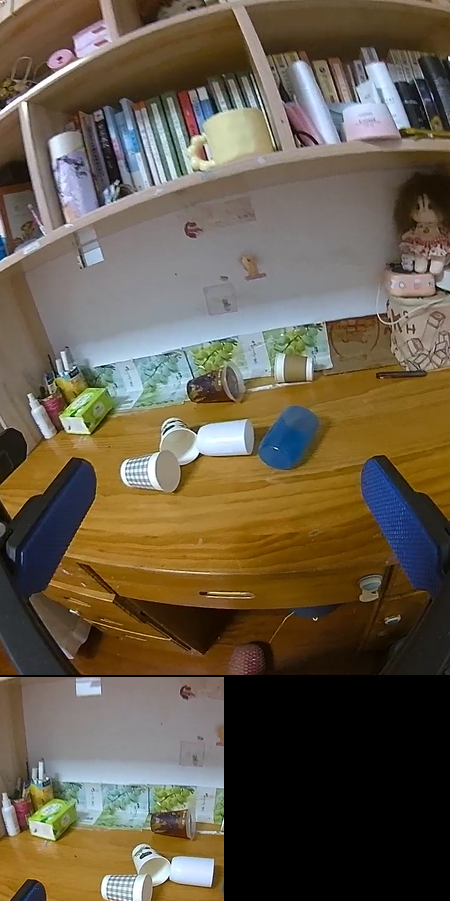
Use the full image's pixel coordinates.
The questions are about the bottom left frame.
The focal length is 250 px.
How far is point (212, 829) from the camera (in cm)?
71.1
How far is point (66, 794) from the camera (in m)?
0.82
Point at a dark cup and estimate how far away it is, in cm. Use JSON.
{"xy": [173, 824], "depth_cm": 64.1}
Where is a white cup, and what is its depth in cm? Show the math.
Location: (192, 870)
Opposite edges: (170, 869), (214, 873)
Size in pixels = √((214 - 170)² + (873 - 869)²) = 44 px
Real size ≈ 8.8 cm
Distance = focal length · real size / size in pixels = 250 · 8.8 / 44 = 50.0 cm
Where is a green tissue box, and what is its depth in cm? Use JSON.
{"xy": [52, 819], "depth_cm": 64.3}
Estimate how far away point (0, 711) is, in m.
0.59
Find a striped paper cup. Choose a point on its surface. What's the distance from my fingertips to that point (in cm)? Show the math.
Where the fingertips would meet: pixel (146, 874), depth ≈ 13.1 cm
Striped paper cup: pixel (125, 890), depth ≈ 42.6 cm
Forward = object depth - fingertip depth = 42.6 - 13.1 = 29.5 cm
Right of the fingertips ≈ -3.8 cm
Down from the fingertips ≈ 10.9 cm
Total distance = √(forward² + right² + down²) = √(29.5² + (-3.8)² + 10.9²) = 31.7 cm
